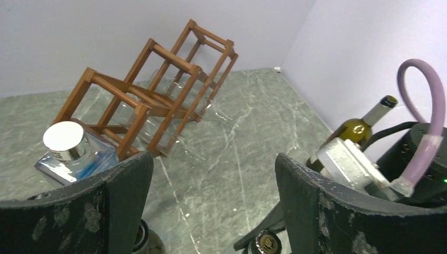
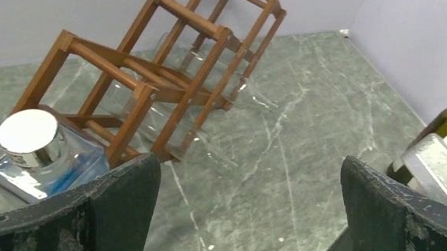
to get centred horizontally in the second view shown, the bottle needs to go right.
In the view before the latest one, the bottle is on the left.
